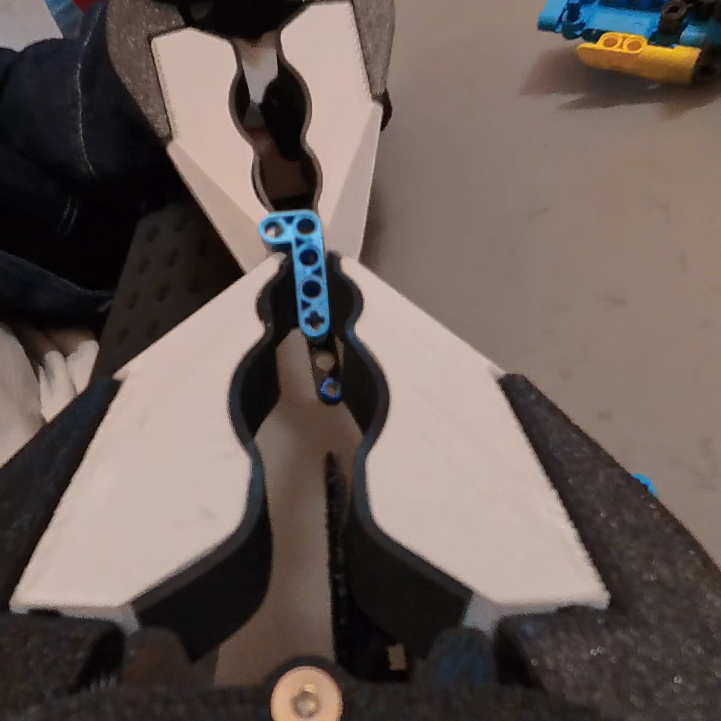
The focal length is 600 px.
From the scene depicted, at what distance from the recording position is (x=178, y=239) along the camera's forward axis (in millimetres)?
306

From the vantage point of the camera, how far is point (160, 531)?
0.071 m

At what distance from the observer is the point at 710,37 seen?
190 millimetres

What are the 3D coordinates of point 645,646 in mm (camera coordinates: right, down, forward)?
(27, 28, 64)

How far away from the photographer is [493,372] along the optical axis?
0.323 feet

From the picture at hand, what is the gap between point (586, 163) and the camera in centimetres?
22.4

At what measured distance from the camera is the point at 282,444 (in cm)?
24.3

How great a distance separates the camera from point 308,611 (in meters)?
0.210

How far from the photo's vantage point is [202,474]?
7.8 centimetres

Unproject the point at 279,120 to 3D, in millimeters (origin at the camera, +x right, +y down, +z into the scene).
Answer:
(-31, -87, 206)

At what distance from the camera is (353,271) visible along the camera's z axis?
0.123m

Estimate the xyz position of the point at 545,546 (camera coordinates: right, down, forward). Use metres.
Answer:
(0.021, 0.021, 0.073)
